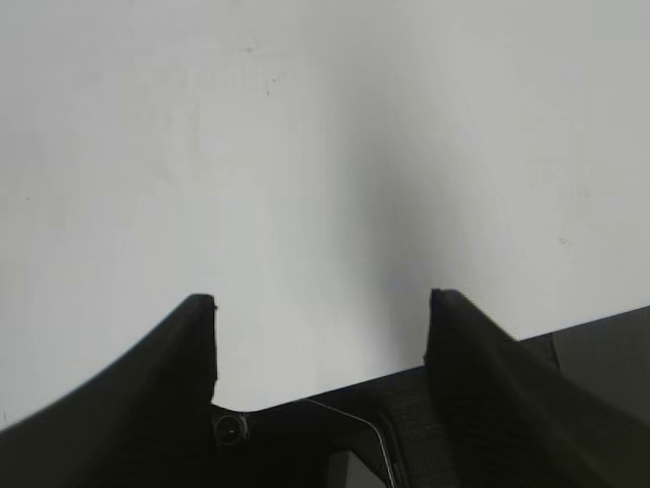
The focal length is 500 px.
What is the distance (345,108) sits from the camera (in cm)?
38.3

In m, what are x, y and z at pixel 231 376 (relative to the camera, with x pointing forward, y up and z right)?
(0.366, -0.110, -0.070)

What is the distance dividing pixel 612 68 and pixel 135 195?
0.370 meters

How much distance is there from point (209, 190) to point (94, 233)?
9.6cm

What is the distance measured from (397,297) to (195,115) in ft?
0.693

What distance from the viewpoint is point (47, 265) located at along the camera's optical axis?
39.3 cm

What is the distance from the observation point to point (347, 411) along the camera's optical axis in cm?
90.8

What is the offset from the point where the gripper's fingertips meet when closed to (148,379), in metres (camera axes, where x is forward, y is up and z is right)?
(-0.040, 0.001, -0.028)

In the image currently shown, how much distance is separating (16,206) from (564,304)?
1.384 ft

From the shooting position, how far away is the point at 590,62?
367 millimetres

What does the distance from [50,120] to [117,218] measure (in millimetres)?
102

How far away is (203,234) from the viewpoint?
382 millimetres

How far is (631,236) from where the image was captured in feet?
1.144

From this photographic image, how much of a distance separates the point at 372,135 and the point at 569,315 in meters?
0.189

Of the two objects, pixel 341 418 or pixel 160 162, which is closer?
pixel 160 162

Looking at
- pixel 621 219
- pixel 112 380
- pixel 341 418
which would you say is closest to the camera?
pixel 112 380

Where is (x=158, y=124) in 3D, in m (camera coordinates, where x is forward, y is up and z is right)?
(0.398, 0.080, -0.134)

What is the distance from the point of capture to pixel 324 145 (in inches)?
15.00

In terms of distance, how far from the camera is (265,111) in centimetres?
39.0

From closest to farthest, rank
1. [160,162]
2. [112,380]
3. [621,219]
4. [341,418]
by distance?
[112,380]
[621,219]
[160,162]
[341,418]

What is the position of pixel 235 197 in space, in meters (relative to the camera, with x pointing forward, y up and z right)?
(0.383, 0.021, -0.071)

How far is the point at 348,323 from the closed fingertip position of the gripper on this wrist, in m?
0.245

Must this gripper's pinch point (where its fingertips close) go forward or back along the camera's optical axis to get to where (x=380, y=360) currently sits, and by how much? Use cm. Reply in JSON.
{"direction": "forward", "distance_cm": 23.5}

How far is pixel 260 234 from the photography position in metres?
0.377

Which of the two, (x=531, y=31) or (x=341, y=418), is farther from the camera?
(x=341, y=418)

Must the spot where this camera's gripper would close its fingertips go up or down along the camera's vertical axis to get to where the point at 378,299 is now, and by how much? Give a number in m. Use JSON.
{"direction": "down", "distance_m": 0.028}

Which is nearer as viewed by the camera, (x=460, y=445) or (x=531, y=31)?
(x=460, y=445)
